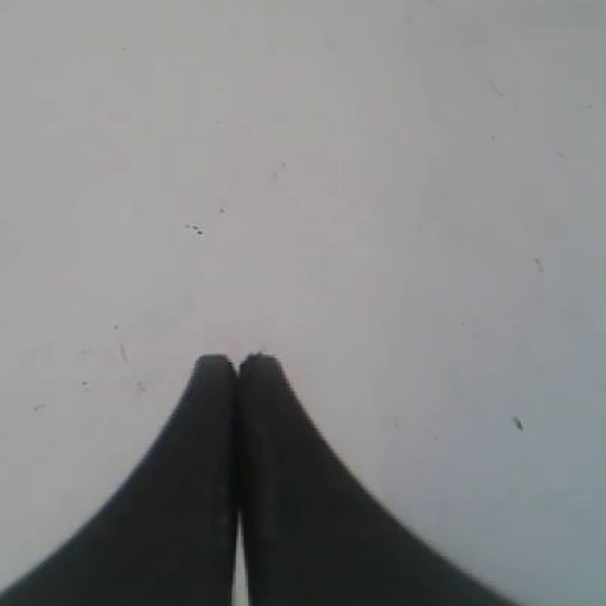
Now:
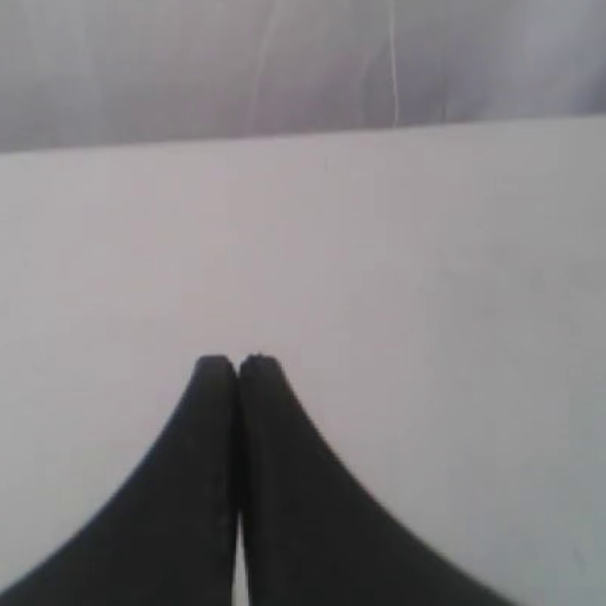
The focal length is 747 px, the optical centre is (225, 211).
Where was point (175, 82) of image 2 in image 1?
out of view
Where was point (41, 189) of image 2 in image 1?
out of view
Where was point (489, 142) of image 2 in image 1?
out of view
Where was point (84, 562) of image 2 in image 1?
on the gripper
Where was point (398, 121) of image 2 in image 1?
out of view
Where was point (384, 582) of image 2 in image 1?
on the gripper
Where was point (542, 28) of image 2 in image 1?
out of view
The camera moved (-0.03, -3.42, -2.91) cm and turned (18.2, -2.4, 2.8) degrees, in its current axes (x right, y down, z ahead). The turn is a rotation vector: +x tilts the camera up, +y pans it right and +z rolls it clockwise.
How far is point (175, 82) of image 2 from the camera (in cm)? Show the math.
Same point in image 1: out of view, so can't triangulate
Depth ≈ 62.2 cm
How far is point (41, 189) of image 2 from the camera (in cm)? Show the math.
Same point in image 1: out of view, so can't triangulate
Depth ≈ 55.3 cm
